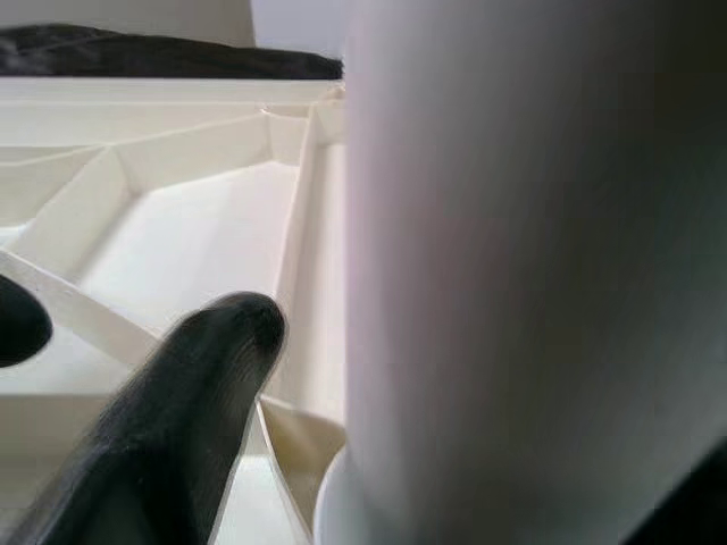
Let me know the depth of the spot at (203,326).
8.2 cm from the camera.
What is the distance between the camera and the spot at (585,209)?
Looks like 4.6 cm.
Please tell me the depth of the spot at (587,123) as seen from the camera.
4.1 cm, roughly.
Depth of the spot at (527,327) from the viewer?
Its depth is about 5.5 cm.
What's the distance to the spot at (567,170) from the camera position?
The depth is 4.3 cm.
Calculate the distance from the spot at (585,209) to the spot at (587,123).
Close to 0.9 cm.
